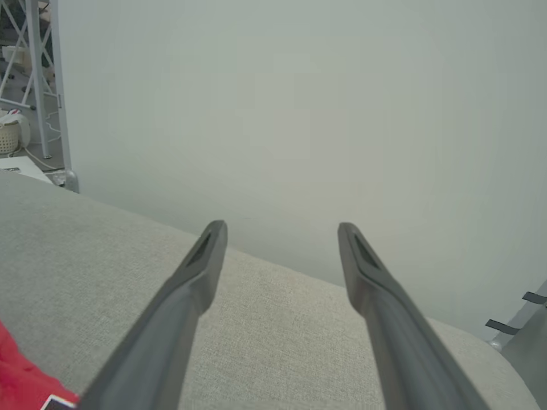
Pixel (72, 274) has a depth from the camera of 31.7 cm.
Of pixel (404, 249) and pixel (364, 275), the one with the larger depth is pixel (404, 249).
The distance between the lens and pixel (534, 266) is 47.1 cm.
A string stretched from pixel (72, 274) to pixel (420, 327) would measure 36.9 cm.
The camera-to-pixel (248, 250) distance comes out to 65.3 cm.
